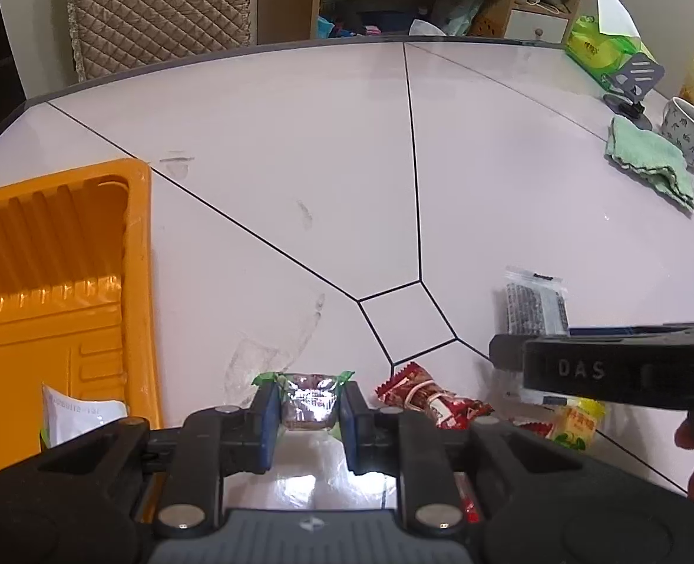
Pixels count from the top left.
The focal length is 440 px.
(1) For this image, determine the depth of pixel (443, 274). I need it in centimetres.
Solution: The camera is 28 centimetres from pixel (443, 274).
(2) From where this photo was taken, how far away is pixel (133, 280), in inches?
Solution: Somewhere near 7 inches.
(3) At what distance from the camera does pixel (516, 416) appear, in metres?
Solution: I'd say 0.22 metres.
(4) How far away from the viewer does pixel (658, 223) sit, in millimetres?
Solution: Pixel (658, 223) sits about 363 millimetres away.
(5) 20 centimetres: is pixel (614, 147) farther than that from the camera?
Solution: Yes.
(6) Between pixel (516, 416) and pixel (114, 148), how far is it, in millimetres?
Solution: It comes to 352 millimetres.
